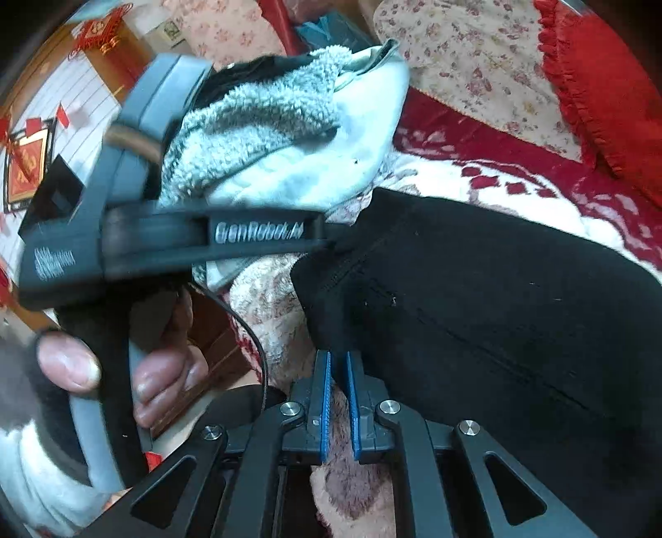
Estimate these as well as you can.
Which object, point (478, 123) or point (234, 253), has more distance to the camera?
Point (478, 123)
Which object, point (438, 204) or point (375, 182), has more distance to the camera?
Point (375, 182)
Which object, point (315, 174) or point (490, 172), has more distance to the camera?
Point (315, 174)
distance point (490, 172) and point (205, 122)
~35.1 cm
What is the depth value of point (205, 122)?
~25.5 cm
In three-dimensional space, how far apart are point (234, 253) and point (438, 204)?
~12.2 cm
